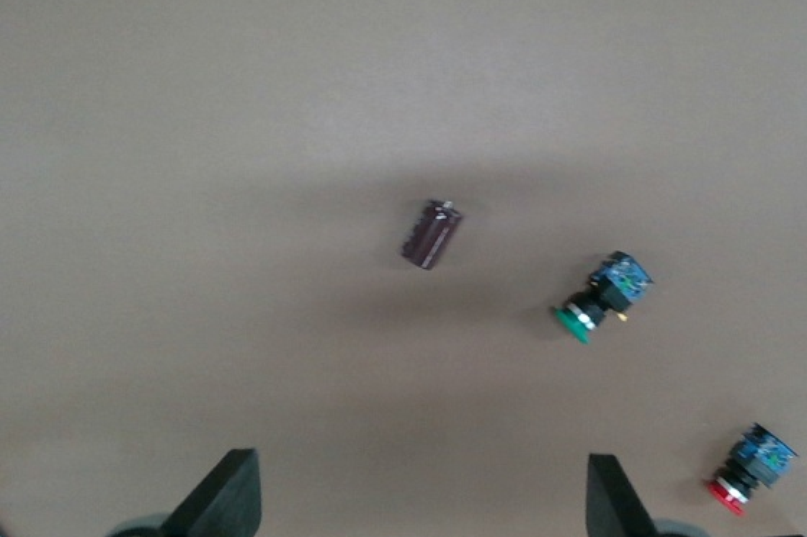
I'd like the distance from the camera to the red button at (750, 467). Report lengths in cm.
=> 49.5 centimetres
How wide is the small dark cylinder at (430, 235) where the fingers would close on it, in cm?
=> 3.1 centimetres
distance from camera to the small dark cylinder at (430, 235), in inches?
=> 17.3 inches
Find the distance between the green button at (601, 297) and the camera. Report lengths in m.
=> 0.459 metres
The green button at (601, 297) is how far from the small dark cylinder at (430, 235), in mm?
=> 150 millimetres
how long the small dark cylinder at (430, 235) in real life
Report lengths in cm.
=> 5.8 centimetres
